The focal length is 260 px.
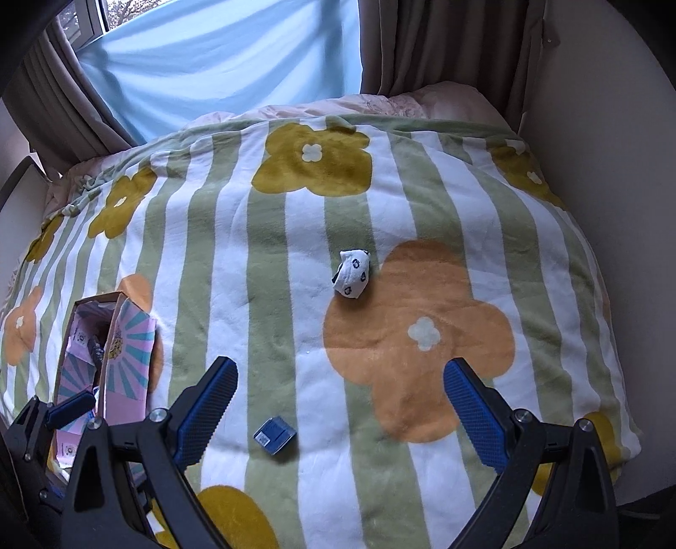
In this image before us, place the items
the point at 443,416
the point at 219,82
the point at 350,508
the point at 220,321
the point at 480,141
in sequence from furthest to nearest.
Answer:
1. the point at 219,82
2. the point at 480,141
3. the point at 220,321
4. the point at 443,416
5. the point at 350,508

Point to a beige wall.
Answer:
(613,169)

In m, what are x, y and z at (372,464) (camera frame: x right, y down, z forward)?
(0.042, 0.221, 0.263)

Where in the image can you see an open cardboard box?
(114, 338)

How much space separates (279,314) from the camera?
385mm

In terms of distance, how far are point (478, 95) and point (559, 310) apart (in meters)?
0.665

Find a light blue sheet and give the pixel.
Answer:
(220, 63)

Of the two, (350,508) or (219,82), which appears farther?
(219,82)

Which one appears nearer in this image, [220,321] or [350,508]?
[350,508]

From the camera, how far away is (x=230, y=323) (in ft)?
1.257

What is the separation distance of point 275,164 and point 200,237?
21.7 centimetres

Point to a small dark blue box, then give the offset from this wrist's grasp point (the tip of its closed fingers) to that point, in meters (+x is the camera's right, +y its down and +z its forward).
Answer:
[275,435], offset (-0.079, 0.150, 0.148)

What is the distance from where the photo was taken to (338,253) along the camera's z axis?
0.406m

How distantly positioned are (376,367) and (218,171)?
0.537 m

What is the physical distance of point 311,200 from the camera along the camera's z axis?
0.431m

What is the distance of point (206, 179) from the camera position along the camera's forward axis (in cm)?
51.0

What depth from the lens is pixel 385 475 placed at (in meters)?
0.250

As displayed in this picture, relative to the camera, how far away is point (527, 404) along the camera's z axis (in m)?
0.266

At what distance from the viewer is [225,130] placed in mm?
558

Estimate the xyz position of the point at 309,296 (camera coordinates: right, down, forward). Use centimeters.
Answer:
(-4.4, 1.6, 39.3)

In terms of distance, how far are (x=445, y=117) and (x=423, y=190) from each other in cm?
35.3
